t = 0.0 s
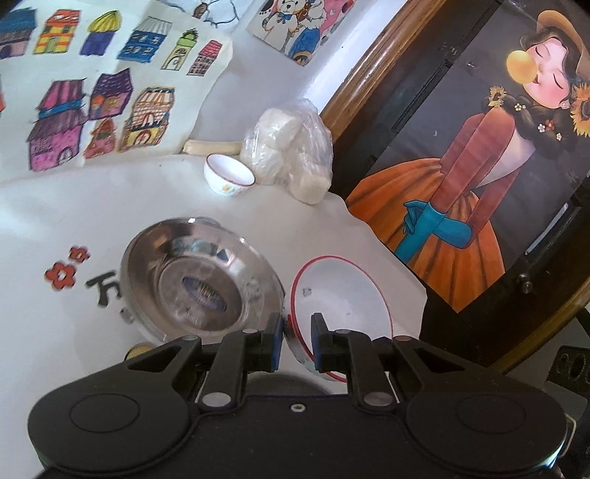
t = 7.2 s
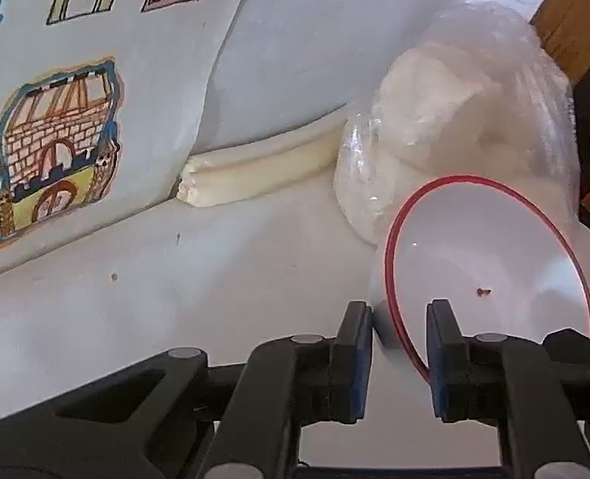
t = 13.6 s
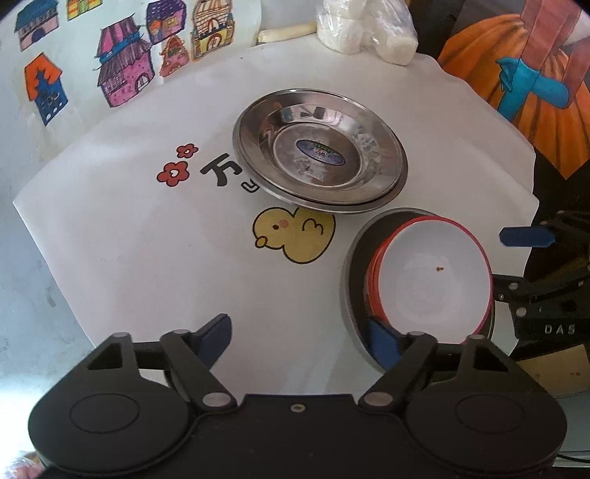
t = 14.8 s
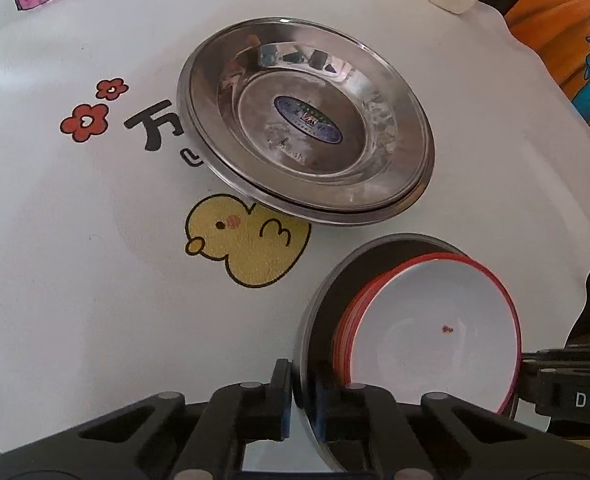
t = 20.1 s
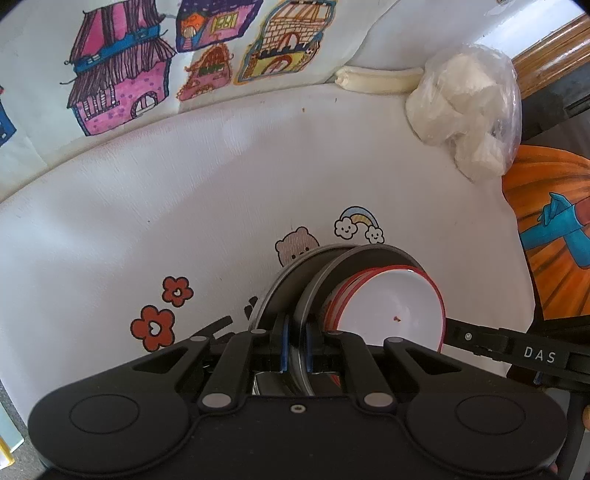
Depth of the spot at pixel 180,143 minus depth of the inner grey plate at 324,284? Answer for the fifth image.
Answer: Approx. 3.6 cm
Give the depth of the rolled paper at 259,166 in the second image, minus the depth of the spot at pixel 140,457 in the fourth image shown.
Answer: 31.9 cm
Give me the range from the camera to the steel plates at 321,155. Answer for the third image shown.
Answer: Approx. 25.6 cm
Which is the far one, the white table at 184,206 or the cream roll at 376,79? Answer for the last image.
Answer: The cream roll
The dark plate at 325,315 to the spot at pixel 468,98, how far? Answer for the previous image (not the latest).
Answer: Approx. 30.5 cm
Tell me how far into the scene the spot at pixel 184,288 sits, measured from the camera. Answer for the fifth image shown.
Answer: Approx. 17.8 cm
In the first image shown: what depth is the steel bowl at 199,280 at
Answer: Approx. 26.0 cm
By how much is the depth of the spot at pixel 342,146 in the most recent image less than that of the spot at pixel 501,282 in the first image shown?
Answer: 51.6 cm
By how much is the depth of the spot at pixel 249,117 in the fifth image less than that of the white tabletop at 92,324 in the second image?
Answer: 6.4 cm
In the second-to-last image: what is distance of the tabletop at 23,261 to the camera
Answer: Approx. 15.9 cm
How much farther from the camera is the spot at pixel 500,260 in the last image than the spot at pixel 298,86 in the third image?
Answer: 5.9 cm
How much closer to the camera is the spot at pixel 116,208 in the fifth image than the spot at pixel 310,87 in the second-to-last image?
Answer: 8.7 cm
